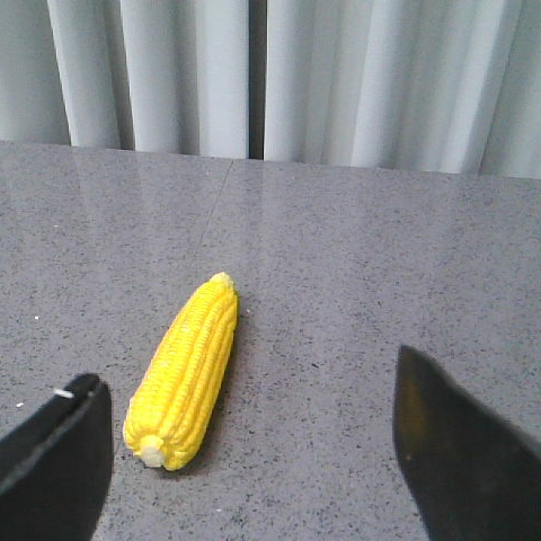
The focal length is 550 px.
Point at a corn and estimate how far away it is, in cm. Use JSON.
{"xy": [184, 373], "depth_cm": 35.1}
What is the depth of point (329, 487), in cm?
33.9
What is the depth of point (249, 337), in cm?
44.7
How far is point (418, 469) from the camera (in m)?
0.105
